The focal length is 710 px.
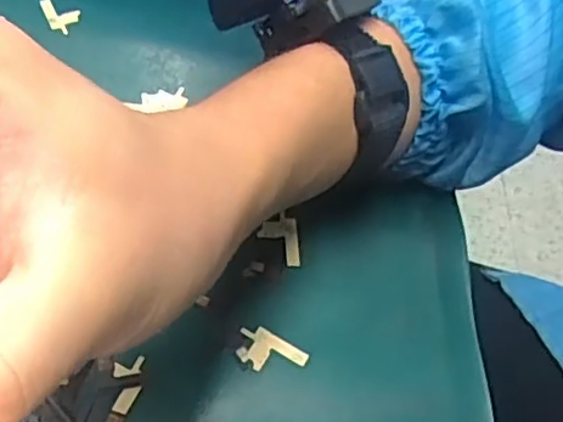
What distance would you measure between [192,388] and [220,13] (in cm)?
13.9

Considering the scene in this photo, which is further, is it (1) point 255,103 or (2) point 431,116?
(2) point 431,116

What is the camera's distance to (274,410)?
0.266 metres

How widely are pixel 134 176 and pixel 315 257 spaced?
0.506 ft

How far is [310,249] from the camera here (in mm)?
304

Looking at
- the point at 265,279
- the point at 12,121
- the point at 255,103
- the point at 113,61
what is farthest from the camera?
the point at 113,61

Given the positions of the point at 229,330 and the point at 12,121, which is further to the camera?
the point at 229,330

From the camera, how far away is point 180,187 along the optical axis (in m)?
0.173

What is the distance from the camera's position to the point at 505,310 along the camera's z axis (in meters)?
0.467

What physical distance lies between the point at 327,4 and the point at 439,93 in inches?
2.40

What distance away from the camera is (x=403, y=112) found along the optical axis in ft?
0.873

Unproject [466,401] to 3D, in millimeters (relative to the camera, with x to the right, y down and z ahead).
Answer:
(69, 73, 283)

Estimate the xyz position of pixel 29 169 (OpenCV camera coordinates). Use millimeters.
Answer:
(-53, -9, 144)

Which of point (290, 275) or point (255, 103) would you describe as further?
point (290, 275)

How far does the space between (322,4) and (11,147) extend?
13.9 centimetres

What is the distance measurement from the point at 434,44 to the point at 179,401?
0.541 ft

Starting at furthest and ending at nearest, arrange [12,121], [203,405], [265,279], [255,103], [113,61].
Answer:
[113,61] > [265,279] > [203,405] > [255,103] > [12,121]

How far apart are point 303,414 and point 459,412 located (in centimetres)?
6.0

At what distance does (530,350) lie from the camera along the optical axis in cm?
45.2

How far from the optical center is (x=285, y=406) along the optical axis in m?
0.268

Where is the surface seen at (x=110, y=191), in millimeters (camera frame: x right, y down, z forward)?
(-38, -4, 153)

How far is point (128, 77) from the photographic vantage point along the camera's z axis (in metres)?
0.335

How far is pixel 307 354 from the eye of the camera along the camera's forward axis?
279 millimetres
